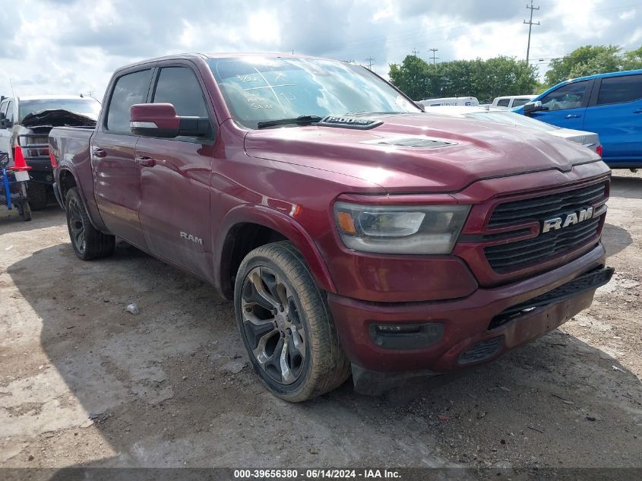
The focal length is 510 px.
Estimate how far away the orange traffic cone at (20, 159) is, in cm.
753.1
